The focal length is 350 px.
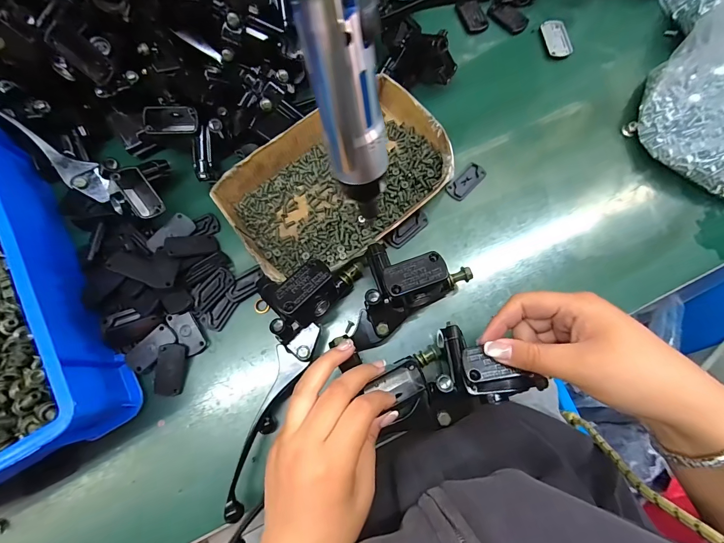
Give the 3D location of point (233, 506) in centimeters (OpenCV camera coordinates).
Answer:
(-10.8, 19.7, 29.4)

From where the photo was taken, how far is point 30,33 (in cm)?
29.6

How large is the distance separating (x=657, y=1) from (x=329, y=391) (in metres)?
0.586

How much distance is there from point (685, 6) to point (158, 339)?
669mm

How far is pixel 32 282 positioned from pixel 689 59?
628 millimetres

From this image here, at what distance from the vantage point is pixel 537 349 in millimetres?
245

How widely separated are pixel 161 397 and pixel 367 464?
216mm

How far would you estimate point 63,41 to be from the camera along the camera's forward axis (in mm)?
317

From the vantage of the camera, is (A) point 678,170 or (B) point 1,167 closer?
(B) point 1,167

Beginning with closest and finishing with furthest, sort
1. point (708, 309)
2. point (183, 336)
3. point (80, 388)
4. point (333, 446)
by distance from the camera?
point (333, 446) → point (80, 388) → point (183, 336) → point (708, 309)

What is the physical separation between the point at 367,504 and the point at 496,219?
28.9 cm

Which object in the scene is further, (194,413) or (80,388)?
(194,413)

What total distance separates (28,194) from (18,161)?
0.053m

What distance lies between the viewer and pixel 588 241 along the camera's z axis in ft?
1.638

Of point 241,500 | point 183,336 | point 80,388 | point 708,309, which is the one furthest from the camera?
point 708,309

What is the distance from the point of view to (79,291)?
13.45 inches

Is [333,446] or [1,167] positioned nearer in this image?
[333,446]

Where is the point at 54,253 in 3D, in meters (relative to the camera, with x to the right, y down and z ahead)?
(-0.296, -0.017, 0.337)

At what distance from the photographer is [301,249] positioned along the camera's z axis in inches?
14.22

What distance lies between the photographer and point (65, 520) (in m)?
0.322

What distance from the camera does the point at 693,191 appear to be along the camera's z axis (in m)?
0.367

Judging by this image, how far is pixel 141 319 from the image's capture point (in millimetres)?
342

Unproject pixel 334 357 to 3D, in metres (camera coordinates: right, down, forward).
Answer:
(-0.021, 0.065, 0.265)
